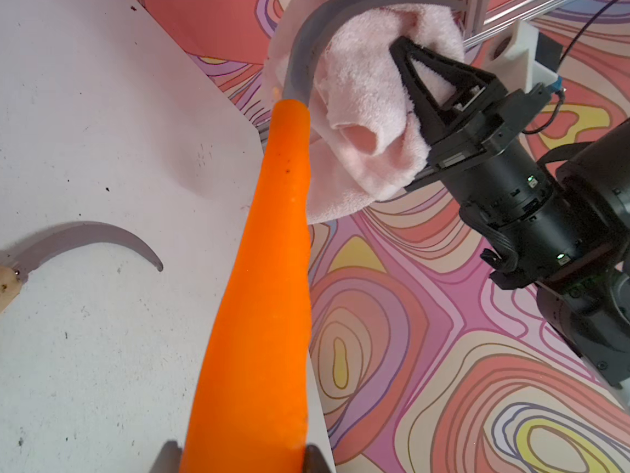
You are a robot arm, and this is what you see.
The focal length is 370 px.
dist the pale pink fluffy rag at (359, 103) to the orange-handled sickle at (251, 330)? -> around 0.214 metres
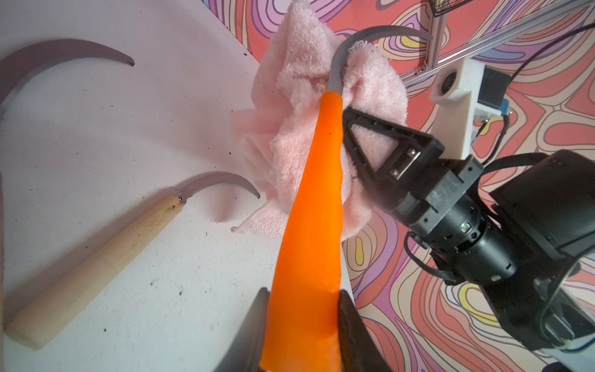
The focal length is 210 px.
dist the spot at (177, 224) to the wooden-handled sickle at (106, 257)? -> around 0.078 metres
